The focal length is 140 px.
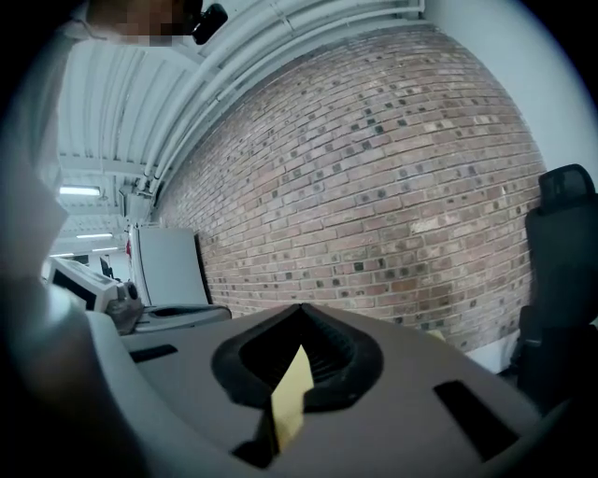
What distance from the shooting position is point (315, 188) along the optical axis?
0.677 meters

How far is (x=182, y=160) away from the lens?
1.373 meters

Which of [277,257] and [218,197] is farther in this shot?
[218,197]

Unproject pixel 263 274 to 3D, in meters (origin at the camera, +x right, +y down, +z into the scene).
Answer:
(-0.254, 0.259, 0.863)

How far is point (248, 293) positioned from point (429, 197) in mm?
1203

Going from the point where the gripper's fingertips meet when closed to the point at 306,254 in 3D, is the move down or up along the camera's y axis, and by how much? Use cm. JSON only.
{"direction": "down", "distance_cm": 5.5}

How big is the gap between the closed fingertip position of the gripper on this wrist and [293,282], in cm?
70.1

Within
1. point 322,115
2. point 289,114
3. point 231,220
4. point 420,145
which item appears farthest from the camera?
point 231,220

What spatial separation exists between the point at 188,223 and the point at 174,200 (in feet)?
2.066

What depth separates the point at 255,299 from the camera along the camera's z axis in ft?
2.995

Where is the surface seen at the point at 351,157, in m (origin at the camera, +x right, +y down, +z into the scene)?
(0.230, -0.357, 0.589)

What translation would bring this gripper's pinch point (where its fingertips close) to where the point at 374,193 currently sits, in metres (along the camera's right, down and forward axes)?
(0.321, -0.229, 0.458)

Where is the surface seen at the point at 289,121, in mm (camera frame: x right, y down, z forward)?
(-80, -669, 707)

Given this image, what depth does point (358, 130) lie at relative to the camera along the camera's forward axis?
1.835 ft

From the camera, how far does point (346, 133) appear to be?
0.585 meters

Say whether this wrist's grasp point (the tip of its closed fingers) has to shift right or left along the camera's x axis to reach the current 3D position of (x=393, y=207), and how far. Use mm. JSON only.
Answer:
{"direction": "right", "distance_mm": 397}

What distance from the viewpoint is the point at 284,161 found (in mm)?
739

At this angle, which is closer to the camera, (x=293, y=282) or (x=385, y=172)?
(x=385, y=172)

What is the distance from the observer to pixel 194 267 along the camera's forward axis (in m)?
1.090

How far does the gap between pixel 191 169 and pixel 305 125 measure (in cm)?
137.4

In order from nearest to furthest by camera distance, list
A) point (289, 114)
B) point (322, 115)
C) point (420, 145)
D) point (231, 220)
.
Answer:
1. point (420, 145)
2. point (322, 115)
3. point (289, 114)
4. point (231, 220)

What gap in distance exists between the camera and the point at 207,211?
3.581ft

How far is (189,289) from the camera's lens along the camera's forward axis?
99.4 cm

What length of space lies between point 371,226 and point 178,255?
1449 mm

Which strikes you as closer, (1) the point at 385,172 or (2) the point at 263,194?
(1) the point at 385,172

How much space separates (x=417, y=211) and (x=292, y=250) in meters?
0.625

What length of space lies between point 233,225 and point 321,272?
2.295 ft
